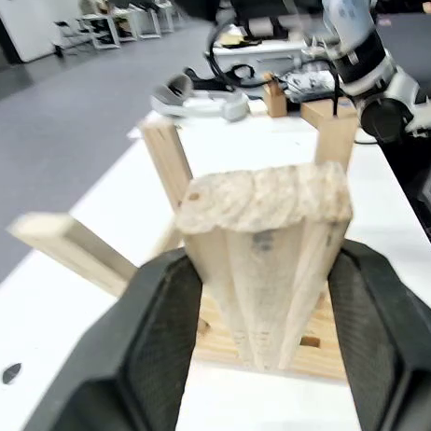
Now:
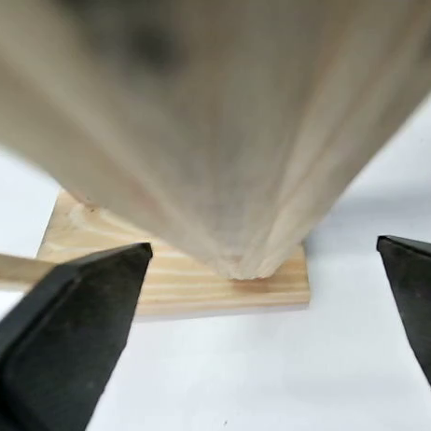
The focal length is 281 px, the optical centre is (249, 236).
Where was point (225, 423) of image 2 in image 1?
[233, 382]
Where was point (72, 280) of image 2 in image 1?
on the gripper
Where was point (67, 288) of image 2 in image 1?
on the gripper
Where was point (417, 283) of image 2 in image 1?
on the gripper
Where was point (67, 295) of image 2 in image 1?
on the gripper
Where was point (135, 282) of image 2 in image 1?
on the gripper
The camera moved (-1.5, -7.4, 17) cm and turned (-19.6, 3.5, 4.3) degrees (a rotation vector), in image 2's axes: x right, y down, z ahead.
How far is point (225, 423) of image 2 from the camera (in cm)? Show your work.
Match in image 1: (233, 382)
Lens distortion: small
Without the rotation = (233, 382) rotated by (19.6, -3.5, -4.3) degrees = (225, 276)
Parallax in y = 276 - 423 = -147 px
Pixels from centre = 276 - 236 = 40 px
Depth = (focal length * move down - pixels from centre * move ahead) / parallax = (281 * (-7.4) - 40 * 17) / (-147) = (-2079.4 - 680) / (-147) = -2759.4 / (-147) = 18.8 cm
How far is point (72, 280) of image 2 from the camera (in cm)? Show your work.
Match in image 1: it moves with the camera, so can't triangulate
Estimated depth: about 6.3 cm
